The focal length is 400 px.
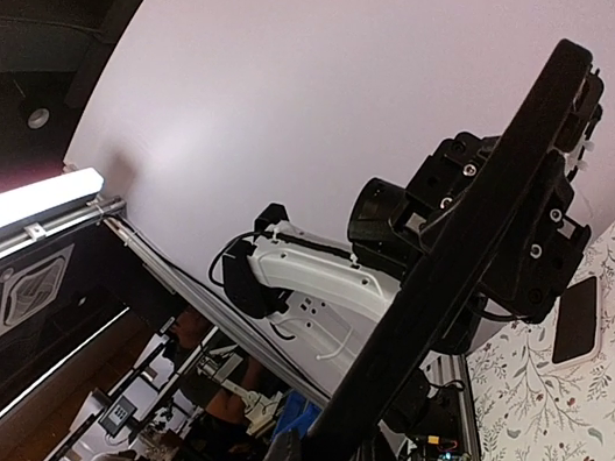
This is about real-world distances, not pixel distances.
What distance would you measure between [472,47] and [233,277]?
0.520 m

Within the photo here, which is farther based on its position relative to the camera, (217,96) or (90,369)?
(90,369)

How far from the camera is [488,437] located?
0.455 meters

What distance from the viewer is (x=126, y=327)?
15.574ft

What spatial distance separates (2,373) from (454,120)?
4940 mm

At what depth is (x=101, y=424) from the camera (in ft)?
9.657

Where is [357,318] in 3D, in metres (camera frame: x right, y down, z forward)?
(0.066, 0.117, 0.519)

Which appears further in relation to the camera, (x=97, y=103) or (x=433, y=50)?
(x=97, y=103)

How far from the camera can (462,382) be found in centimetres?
61.5

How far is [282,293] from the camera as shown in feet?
1.563

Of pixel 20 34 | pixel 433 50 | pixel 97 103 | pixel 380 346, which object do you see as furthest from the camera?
pixel 20 34

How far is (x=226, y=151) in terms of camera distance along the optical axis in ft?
2.372

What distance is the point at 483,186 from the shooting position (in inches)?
3.55

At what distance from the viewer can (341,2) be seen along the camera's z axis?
1.960 ft

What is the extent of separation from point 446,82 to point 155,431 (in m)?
3.521

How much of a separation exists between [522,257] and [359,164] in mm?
544

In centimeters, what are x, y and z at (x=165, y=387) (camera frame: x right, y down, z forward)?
(-35.9, 38.9, 90.4)

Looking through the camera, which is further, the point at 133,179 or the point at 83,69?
the point at 83,69

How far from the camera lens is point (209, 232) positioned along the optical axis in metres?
0.780

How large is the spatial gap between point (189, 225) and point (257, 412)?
883 millimetres

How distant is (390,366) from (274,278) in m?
0.339

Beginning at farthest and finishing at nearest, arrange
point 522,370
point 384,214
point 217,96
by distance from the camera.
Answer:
point 217,96 → point 522,370 → point 384,214

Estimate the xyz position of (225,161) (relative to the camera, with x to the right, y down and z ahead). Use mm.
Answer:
(-154, -130, 729)
